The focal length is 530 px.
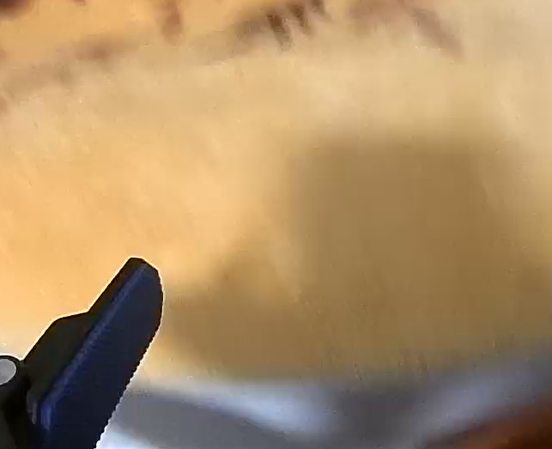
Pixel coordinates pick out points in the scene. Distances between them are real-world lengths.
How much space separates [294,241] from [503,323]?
3.32 inches

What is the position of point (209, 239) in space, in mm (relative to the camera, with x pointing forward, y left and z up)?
(208, 26, -6)

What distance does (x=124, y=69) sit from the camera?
0.993 ft

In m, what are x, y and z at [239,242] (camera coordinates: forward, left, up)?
(0.205, 0.014, -0.007)

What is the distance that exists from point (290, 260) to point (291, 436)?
0.278 meters

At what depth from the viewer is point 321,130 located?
23.0cm

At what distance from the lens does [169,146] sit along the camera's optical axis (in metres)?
0.239

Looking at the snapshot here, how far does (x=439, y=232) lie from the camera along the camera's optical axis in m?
0.189

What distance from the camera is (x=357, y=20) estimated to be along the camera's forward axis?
0.315 m

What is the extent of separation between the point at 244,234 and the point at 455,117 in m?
0.104

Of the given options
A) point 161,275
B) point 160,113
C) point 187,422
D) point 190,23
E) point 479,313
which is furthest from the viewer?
point 187,422

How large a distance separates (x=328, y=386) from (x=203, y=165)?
0.349 feet

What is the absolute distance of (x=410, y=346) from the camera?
0.188 meters

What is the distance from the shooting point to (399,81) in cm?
24.4

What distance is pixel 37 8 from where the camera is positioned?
409mm

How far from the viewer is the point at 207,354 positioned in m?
0.203

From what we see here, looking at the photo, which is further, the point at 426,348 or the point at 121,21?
the point at 121,21

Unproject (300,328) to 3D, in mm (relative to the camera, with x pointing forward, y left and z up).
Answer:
(195, -8, -39)

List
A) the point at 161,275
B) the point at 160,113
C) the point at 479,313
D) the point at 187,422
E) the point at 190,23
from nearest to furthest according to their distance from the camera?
1. the point at 479,313
2. the point at 161,275
3. the point at 160,113
4. the point at 190,23
5. the point at 187,422

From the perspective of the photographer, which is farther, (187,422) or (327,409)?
(187,422)

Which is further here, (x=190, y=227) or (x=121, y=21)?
(x=121, y=21)

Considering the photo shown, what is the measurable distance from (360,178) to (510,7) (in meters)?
0.202

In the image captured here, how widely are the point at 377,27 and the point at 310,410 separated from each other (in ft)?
0.867
